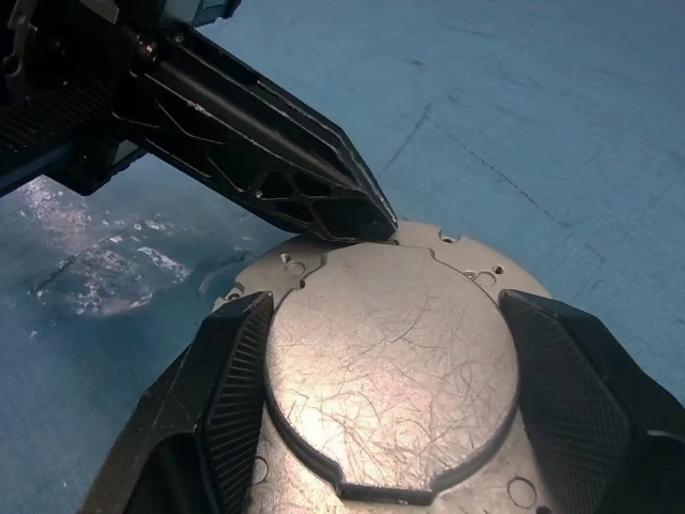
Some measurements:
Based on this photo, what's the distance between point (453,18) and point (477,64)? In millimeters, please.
Measured point to point, point (453,18) and point (477,64) are 64 mm apart.
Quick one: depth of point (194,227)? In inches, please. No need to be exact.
Point (194,227) sits 7 in from the camera.
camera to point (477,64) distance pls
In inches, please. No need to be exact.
Relative to the camera, point (477,64) sits at a depth of 10 in.
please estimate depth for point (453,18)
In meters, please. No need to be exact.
Seen from the camera, point (453,18) lies at a depth of 0.30 m.
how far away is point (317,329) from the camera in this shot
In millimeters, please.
From the lens, point (317,329) is about 97 mm away.
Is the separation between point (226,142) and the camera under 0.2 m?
yes
